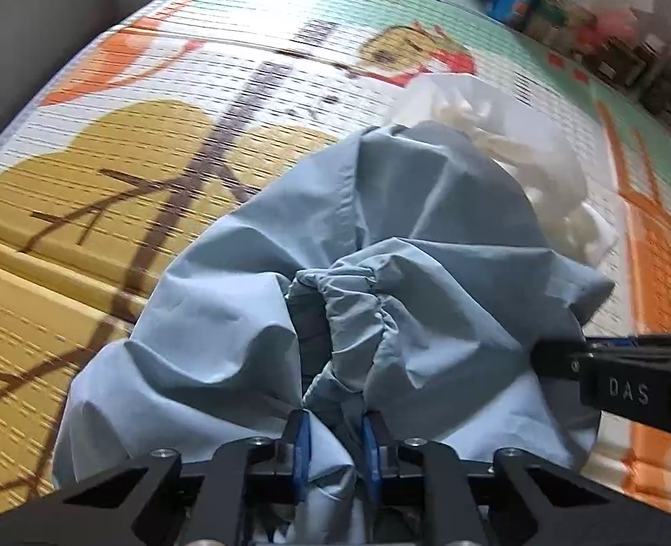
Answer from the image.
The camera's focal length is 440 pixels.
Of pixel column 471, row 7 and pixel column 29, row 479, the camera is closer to pixel column 29, row 479.
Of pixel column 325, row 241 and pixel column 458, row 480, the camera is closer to pixel column 458, row 480.
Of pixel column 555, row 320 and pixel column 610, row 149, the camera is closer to pixel column 555, row 320.
